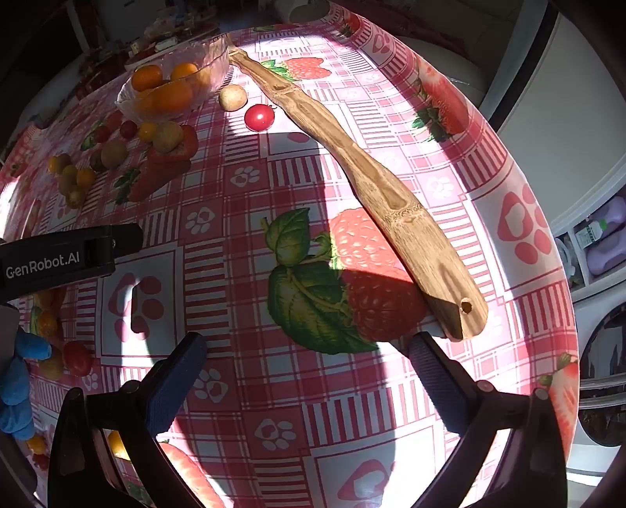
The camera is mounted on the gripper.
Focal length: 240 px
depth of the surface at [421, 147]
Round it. 15 cm
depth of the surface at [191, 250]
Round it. 13 cm
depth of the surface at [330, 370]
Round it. 11 cm
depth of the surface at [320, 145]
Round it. 15 cm
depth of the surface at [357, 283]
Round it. 12 cm
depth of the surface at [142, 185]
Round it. 15 cm
